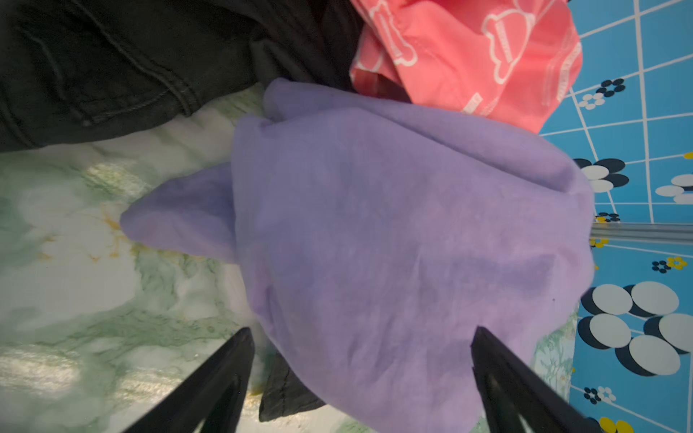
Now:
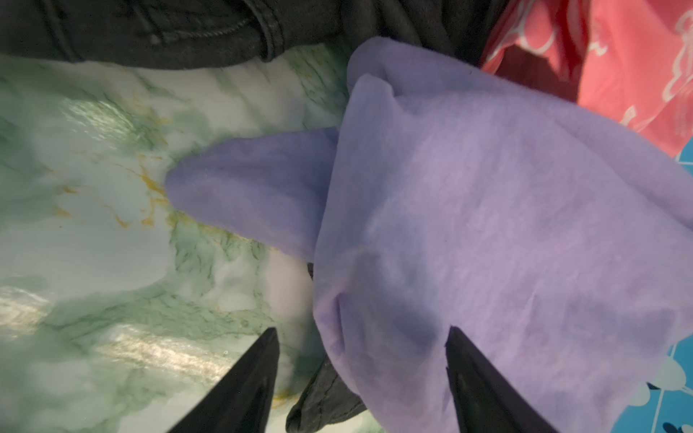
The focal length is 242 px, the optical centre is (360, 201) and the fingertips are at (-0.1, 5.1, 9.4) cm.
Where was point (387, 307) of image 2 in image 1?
[287, 286]
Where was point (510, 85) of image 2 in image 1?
[362, 99]
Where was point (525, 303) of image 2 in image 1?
[413, 267]
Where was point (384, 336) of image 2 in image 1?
[291, 310]
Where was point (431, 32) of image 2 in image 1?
[316, 68]
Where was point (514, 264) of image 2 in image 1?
[394, 237]
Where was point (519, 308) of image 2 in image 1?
[409, 272]
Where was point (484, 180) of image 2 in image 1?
[347, 176]
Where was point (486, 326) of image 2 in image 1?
[382, 291]
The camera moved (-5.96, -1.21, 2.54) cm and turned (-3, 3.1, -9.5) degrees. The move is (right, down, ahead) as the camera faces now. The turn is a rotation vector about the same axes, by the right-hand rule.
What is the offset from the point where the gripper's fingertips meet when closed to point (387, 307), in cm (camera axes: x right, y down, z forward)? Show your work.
Same point in image 1: (287, 286)
Lens distortion: small
Corrected for the turn = (287, 286) rotated by (3, -3.1, 9.5) degrees = (262, 259)
Disparity in x = 262 - 387 = -125 px
Pixels from centre = 262 - 360 = -98 px
Depth = (focal length * move right - pixels from centre * move ahead) / disparity = (242 * (-5.96) - (-98) * 2.54) / (-125) = (-1442.32 - (-248.92)) / (-125) = -1193.4 / (-125) = 9.5 cm
Right of the camera: about 1.1 cm
Down from the camera: about 3.9 cm
Offset = (right, down, depth) - fingertips = (1.1, 3.9, 9.5) - (-0.1, 5.1, 9.4) = (1.2, -1.2, 0.1) cm
Is that point where the fingertips would close? maybe
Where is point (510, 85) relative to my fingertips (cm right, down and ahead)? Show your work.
Same point in image 1: (362, 99)
Lens distortion: small
Corrected for the turn = (362, 99) rotated by (3, -3.1, 9.5) degrees = (367, 85)
Disparity in x = 367 - 510 = -143 px
Pixels from centre = 367 - 360 = 7 px
Depth = (focal length * move right - pixels from centre * move ahead) / disparity = (242 * (-5.96) - 7 * 2.54) / (-143) = (-1442.32 - 17.78) / (-143) = -1460.1 / (-143) = 10.2 cm
Right of the camera: about 6.3 cm
Down from the camera: about -4.6 cm
Offset = (right, down, depth) - fingertips = (6.3, -4.6, 10.2) - (-0.1, 5.1, 9.4) = (6.4, -9.7, 0.8) cm
Is that point where the fingertips would close? no
